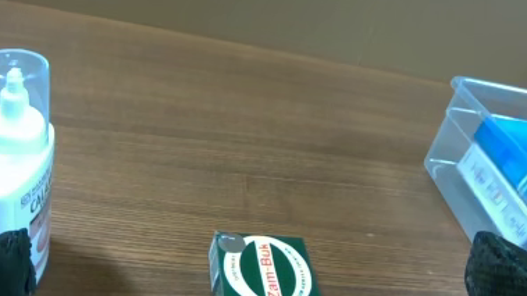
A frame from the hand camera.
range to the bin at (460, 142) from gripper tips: 38 centimetres.
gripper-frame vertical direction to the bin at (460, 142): Move the gripper down.
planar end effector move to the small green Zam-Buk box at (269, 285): Right 1 centimetre, down 14 centimetres.
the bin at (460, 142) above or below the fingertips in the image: Above.
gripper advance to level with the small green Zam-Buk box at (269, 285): 12 centimetres.
